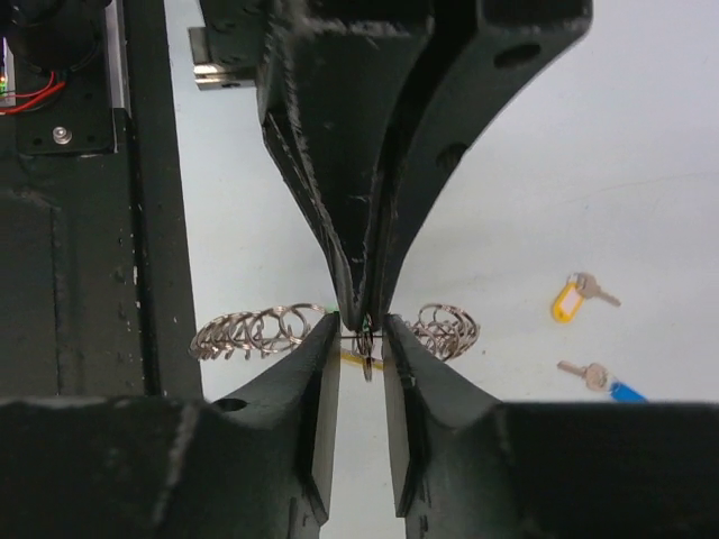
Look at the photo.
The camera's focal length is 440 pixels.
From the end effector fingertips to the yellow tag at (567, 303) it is 34.3 cm.
